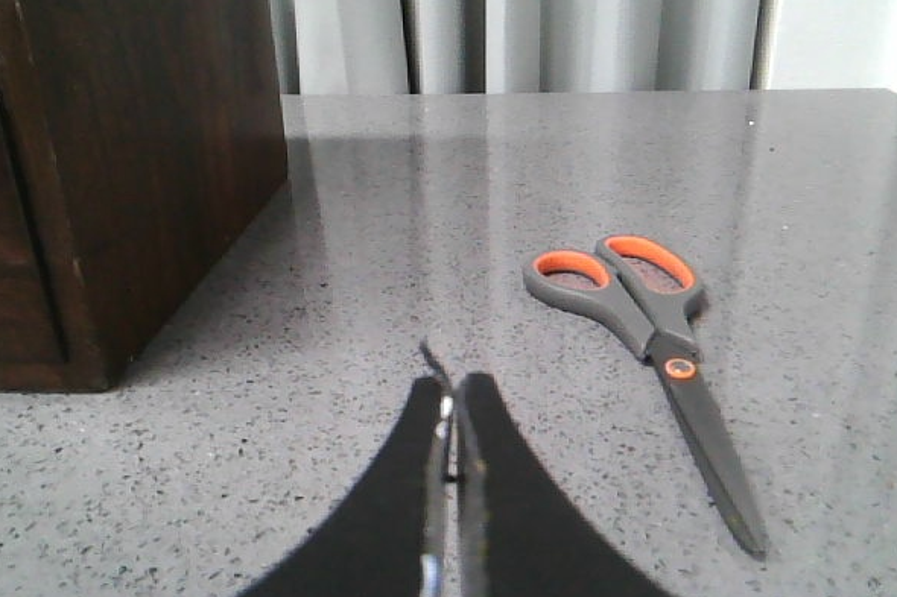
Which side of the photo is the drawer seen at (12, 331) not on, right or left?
right
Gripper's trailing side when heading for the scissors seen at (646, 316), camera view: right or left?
left
